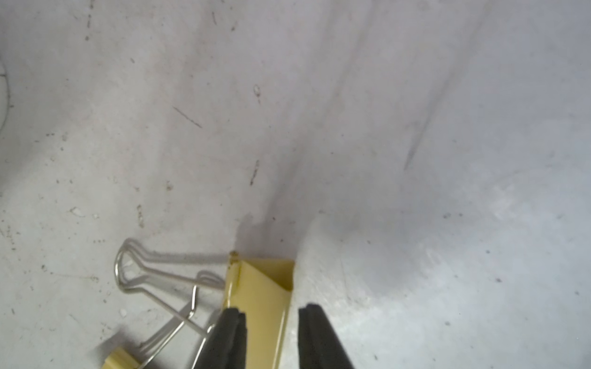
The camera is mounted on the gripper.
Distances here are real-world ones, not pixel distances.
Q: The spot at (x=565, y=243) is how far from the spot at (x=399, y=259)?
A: 5.0 centimetres
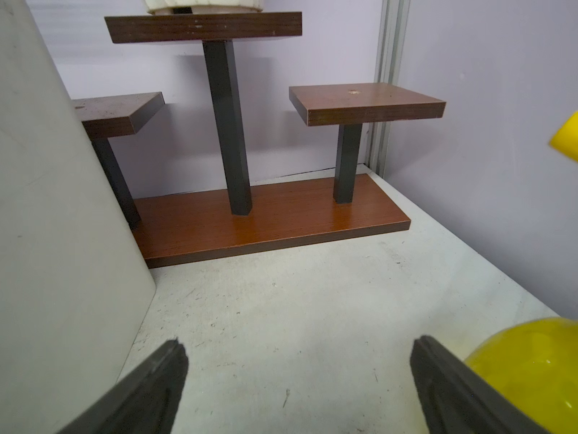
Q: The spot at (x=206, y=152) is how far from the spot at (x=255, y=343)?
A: 30.4 centimetres
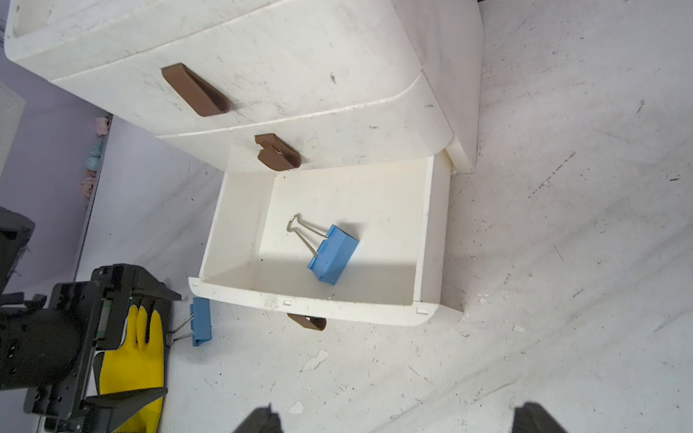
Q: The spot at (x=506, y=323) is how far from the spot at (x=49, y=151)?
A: 87.5 centimetres
